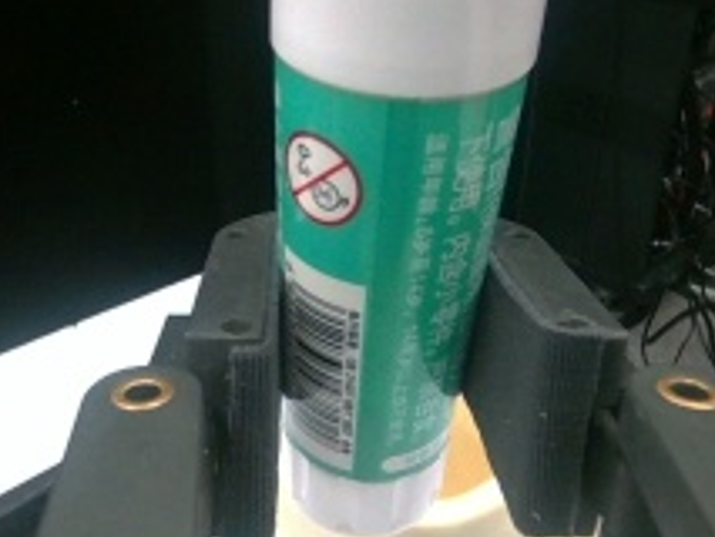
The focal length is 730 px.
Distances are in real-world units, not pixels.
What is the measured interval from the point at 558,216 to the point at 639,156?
183 mm

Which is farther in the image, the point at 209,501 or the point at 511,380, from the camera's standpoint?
the point at 511,380

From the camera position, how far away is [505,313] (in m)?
0.085

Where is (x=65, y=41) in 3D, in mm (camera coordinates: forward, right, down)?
(909, -382, -297)

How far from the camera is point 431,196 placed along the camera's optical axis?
7.3cm

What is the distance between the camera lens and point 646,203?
1.460m

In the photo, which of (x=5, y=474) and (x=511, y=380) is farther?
(x=5, y=474)

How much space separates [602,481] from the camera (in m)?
0.079

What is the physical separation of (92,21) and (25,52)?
99 millimetres

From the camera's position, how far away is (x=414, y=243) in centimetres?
7.6

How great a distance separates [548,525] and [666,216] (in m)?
1.683

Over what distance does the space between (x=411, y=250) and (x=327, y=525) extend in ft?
0.179

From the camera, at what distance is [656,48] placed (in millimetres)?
1309

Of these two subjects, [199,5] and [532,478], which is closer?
[532,478]

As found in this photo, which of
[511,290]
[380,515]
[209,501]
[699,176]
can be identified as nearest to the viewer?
[209,501]

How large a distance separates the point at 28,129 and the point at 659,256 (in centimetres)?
128.5

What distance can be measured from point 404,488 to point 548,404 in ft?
0.104

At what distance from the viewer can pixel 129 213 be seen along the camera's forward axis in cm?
107.0

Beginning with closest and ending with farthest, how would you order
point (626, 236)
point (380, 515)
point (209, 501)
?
point (209, 501) < point (380, 515) < point (626, 236)

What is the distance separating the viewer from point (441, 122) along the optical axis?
68mm

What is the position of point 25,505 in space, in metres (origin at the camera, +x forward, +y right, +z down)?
(0.063, -0.029, 0.021)

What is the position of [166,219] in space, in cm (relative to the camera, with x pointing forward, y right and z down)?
(112.0, -30.1, -7.7)

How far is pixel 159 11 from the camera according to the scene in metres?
0.989
